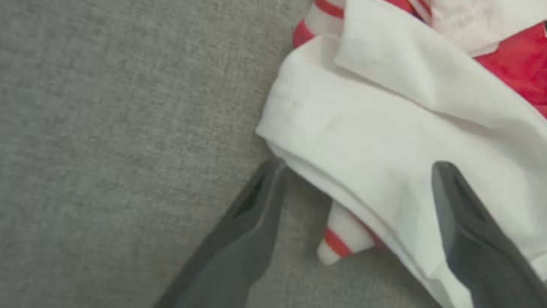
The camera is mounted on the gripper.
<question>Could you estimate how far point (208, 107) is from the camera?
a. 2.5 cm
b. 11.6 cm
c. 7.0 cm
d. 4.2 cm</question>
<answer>b</answer>
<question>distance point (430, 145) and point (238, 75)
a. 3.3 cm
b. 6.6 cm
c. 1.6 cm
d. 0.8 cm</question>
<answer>b</answer>
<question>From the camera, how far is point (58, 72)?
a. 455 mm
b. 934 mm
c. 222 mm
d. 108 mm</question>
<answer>d</answer>
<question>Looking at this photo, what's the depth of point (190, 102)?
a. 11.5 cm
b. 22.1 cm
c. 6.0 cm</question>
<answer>a</answer>
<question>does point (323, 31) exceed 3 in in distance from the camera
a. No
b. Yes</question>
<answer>b</answer>
